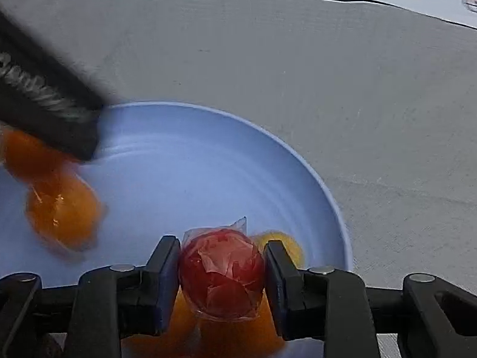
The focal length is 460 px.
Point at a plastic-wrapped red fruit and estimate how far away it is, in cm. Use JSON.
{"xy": [221, 265], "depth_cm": 12.1}
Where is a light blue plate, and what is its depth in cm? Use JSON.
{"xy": [174, 166], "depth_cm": 25.5}
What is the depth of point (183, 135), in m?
0.26
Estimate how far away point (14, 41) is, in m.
0.09
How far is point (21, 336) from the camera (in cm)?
7.1
